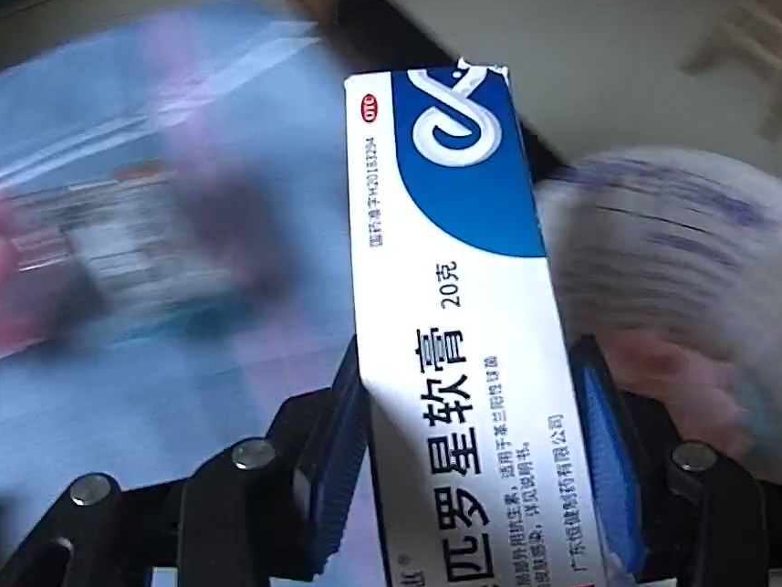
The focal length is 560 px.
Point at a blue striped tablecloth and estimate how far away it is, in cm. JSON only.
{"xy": [38, 446], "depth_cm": 15.6}
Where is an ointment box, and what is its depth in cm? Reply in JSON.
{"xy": [463, 355], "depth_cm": 10.4}
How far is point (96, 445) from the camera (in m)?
0.16
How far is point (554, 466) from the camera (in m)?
0.10
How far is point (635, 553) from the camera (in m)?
0.07
